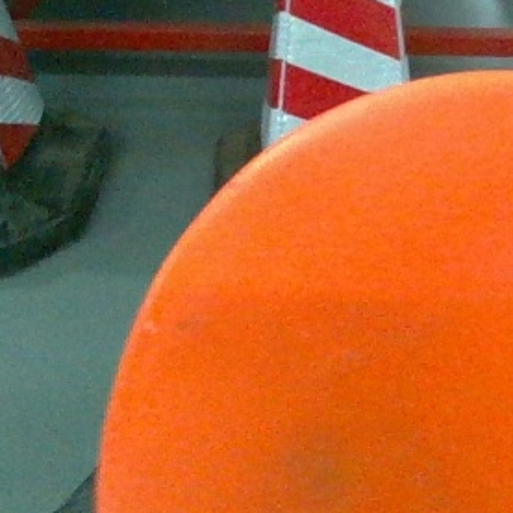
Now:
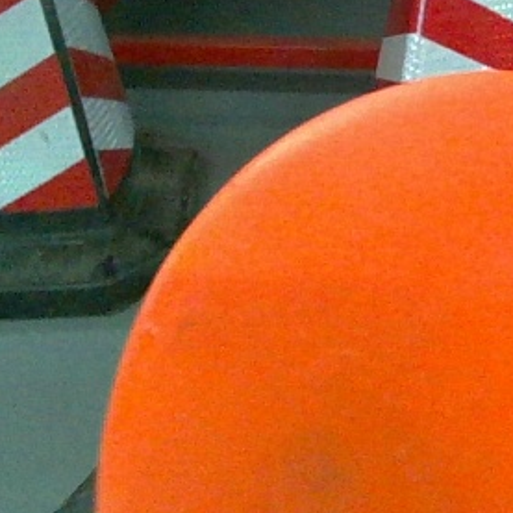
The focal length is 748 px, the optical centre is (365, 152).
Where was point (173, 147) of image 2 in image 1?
[84, 124]
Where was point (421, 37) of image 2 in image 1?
[290, 15]
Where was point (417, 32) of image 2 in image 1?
[286, 10]
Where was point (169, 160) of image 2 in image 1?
[77, 136]
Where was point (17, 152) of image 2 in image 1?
out of view
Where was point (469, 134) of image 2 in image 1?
moved
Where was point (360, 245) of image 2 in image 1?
moved
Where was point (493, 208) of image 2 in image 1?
moved
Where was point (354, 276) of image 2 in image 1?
moved
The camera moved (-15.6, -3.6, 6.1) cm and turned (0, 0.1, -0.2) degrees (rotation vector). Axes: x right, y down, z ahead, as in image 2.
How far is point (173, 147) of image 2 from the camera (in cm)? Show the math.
In image 1: (84, 124)
Lens distortion: small
With the camera's turn undone = (84, 124) rotated by (0, -0.1, 0.2) degrees = (83, 123)
Disparity in x = 83 - 173 = -90 px
Pixels from centre = 83 - 365 = -282 px
Depth = (focal length * move right - pixels from centre * move ahead) / disparity = (748 * (-15.6) - (-282) * 6.1) / (-90) = (-11668.8 - (-1720.2)) / (-90) = -9948.6 / (-90) = 110.5 cm
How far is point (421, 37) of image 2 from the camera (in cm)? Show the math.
In image 1: (290, 15)
Lens distortion: small
With the camera's turn undone = (290, 15) rotated by (0, -0.1, 0.2) degrees = (289, 15)
Disparity in x = 289 - 421 = -132 px
Pixels from centre = 289 - 365 = -76 px
Depth = (focal length * move right - pixels from centre * move ahead) / disparity = (748 * (-15.6) - (-76) * 6.1) / (-132) = (-11668.8 - (-463.6)) / (-132) = -11205.2 / (-132) = 84.9 cm
